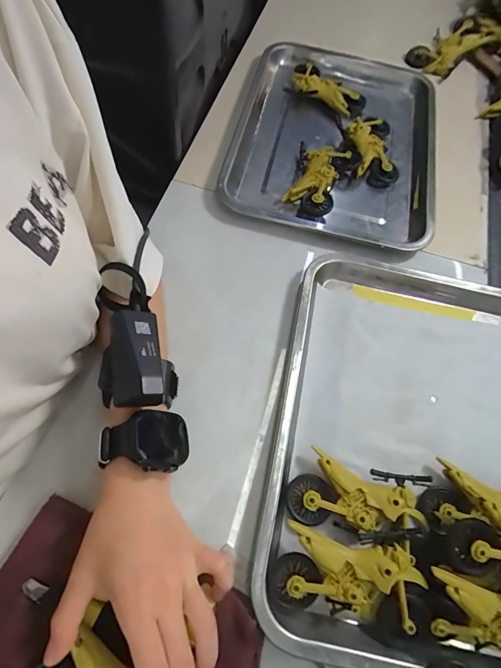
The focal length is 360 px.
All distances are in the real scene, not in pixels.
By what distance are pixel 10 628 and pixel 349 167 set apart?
543mm

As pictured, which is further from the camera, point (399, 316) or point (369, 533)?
point (399, 316)

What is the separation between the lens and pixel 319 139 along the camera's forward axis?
49.4 cm

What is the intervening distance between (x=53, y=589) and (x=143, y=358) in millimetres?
180

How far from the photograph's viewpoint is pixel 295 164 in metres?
0.466

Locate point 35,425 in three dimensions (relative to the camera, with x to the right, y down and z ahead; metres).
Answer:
(-0.160, 0.068, 0.265)

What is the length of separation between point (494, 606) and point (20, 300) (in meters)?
0.371

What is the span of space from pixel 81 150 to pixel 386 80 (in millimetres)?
517

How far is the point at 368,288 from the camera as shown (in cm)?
39.8

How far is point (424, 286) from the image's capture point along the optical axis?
39.8 cm

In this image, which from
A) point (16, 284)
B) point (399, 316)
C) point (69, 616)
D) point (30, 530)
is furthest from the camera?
point (399, 316)

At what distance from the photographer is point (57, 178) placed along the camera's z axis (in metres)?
0.212

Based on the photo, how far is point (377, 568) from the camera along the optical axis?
0.259 metres

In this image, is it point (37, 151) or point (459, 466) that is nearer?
point (37, 151)

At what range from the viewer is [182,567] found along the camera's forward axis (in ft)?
0.825

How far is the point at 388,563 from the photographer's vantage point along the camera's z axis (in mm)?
260

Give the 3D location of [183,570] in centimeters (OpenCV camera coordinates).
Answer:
(-4.7, 16.7, 25.1)

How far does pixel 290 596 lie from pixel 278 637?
2.7 cm

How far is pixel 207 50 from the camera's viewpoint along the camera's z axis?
470 mm

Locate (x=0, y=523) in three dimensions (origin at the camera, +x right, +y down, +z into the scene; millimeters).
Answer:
(-195, 148, 278)

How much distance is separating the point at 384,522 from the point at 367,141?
1.465 ft

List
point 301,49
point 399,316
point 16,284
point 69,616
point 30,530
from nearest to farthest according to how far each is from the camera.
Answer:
point 16,284, point 69,616, point 30,530, point 399,316, point 301,49

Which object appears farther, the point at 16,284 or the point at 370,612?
the point at 370,612
